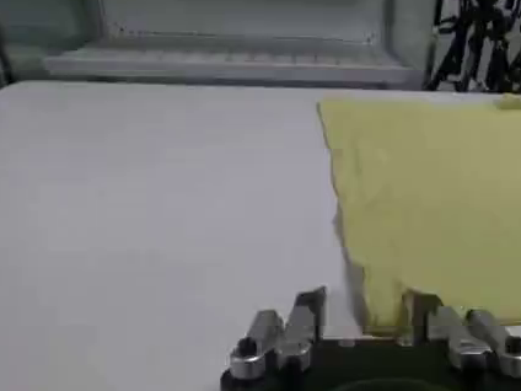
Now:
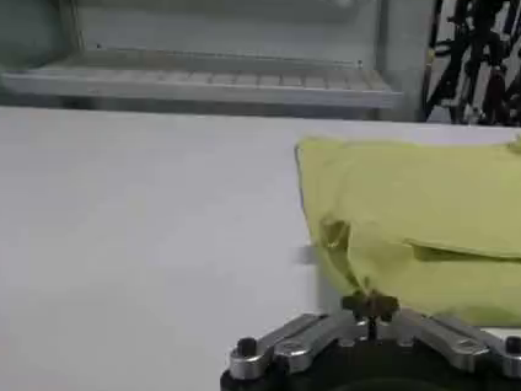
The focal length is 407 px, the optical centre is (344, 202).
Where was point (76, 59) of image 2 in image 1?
[105, 42]
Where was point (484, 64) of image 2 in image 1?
[487, 39]
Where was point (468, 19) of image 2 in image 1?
out of view
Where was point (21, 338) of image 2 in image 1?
[132, 231]
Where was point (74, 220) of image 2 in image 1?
[146, 162]
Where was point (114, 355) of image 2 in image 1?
[200, 241]
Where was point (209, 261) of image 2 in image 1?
[256, 188]
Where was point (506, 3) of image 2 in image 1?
out of view
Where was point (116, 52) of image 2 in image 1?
[138, 35]
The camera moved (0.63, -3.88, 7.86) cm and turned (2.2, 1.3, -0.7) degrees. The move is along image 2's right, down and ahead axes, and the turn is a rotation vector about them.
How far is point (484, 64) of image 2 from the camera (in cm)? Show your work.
Match in image 1: (487, 39)
Lens distortion: small
Corrected for the turn = (487, 39) rotated by (-2.2, -1.3, 0.7) degrees = (477, 60)
Parallax in x = 477 - 484 = -7 px, too small to triangulate
Depth: about 109.2 cm
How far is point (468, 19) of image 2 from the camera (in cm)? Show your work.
Match in image 1: out of view, so can't triangulate
Depth: about 116.2 cm
